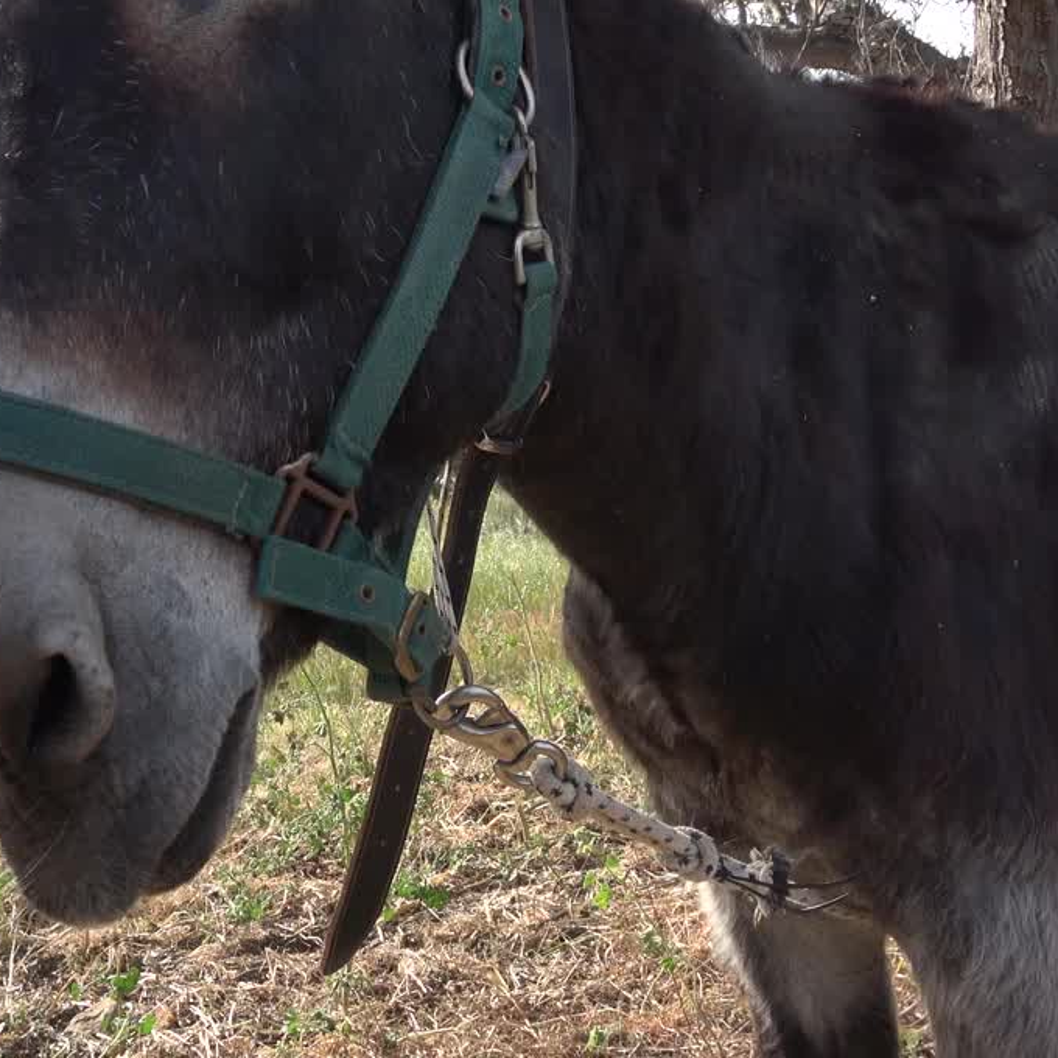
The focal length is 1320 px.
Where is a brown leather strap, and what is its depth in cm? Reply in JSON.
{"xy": [406, 736], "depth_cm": 53.6}
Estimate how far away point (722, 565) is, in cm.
45.4
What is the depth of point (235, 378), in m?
0.351
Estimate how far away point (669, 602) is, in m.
0.463
